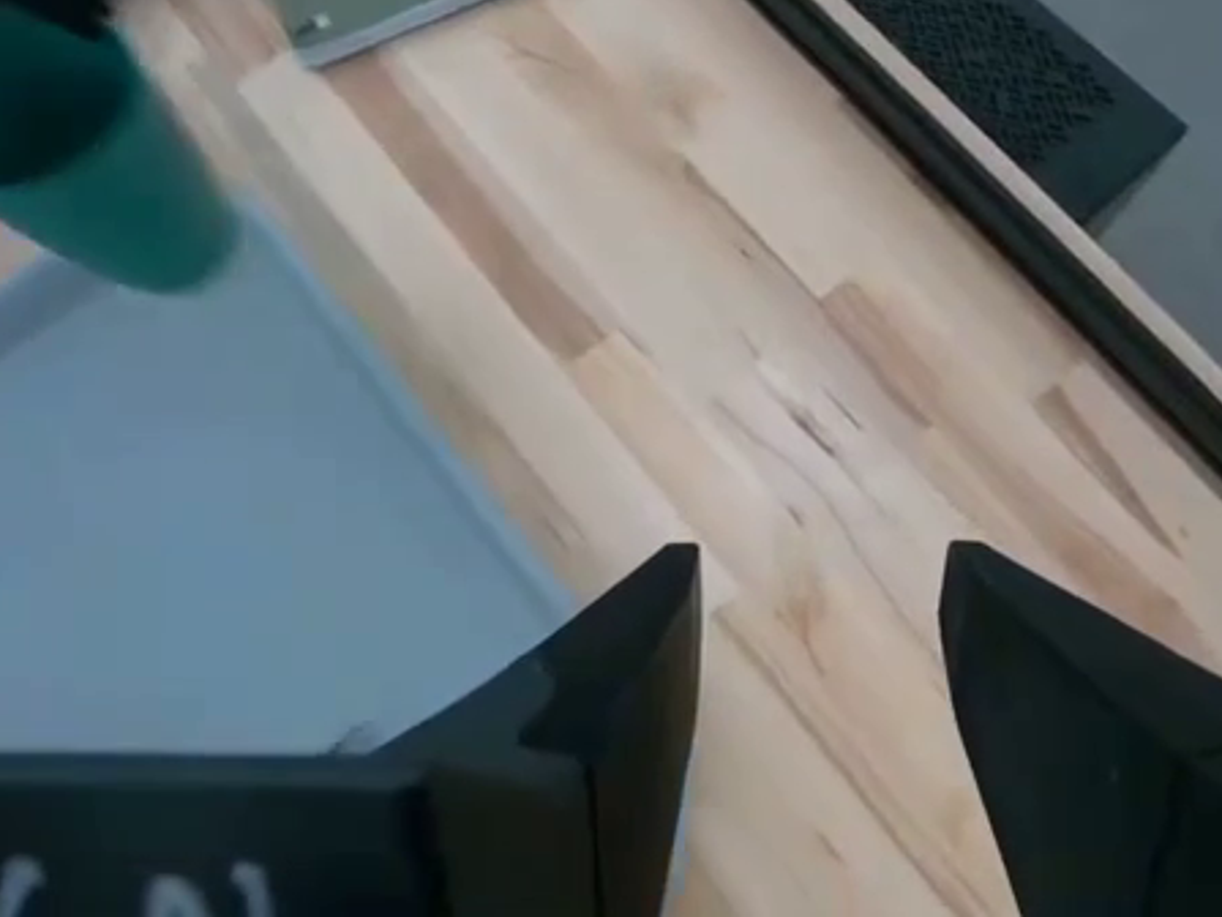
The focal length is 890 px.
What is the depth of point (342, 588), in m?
0.449
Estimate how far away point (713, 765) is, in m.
0.427
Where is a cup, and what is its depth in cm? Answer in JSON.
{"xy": [28, 115], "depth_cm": 33.1}
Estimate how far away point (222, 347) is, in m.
0.485
